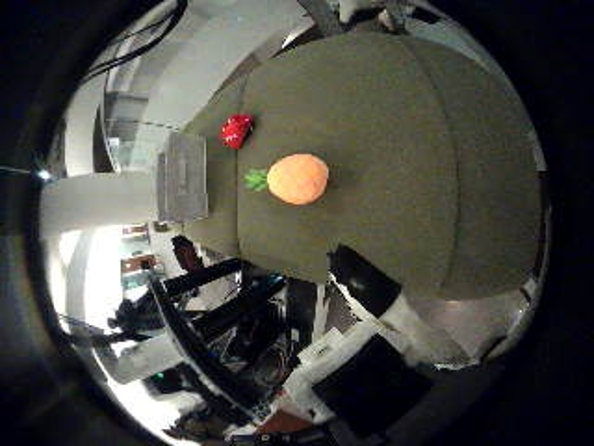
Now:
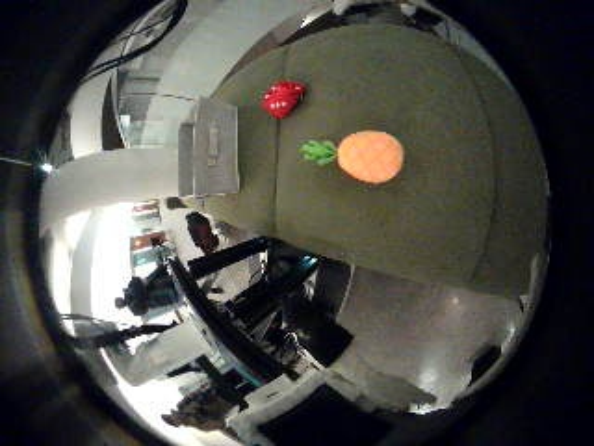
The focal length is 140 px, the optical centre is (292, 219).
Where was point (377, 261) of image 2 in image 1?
[328, 276]
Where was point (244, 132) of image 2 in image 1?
[211, 161]
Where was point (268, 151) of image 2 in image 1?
[228, 178]
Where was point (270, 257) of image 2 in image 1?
[243, 277]
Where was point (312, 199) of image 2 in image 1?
[265, 221]
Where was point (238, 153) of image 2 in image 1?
[207, 180]
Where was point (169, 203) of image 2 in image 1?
[156, 226]
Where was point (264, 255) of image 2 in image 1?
[239, 276]
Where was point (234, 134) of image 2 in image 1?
[203, 163]
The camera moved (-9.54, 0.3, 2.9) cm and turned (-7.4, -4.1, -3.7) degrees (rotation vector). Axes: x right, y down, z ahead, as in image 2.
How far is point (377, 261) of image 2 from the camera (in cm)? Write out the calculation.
In image 1: (328, 276)
Lens distortion: too large to triangulate
Estimated depth ≈ 27.8 cm
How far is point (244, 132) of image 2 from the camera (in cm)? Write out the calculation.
In image 1: (211, 161)
Lens distortion: too large to triangulate
Estimated depth ≈ 43.3 cm
